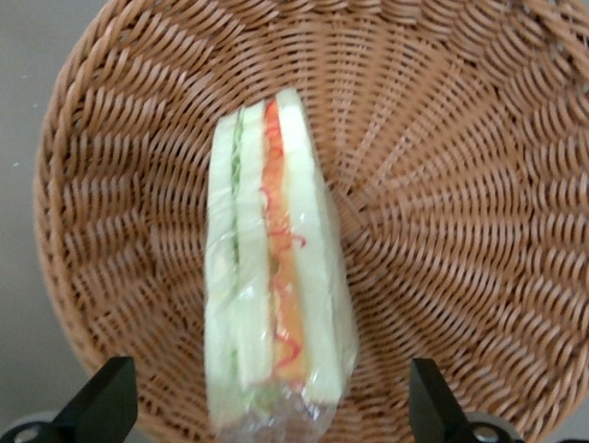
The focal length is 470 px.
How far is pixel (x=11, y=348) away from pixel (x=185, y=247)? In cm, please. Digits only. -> 14.8
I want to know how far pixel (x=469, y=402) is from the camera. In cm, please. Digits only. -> 24.9
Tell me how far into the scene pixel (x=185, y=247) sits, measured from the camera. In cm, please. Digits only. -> 27.4
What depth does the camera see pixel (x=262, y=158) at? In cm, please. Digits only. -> 20.0
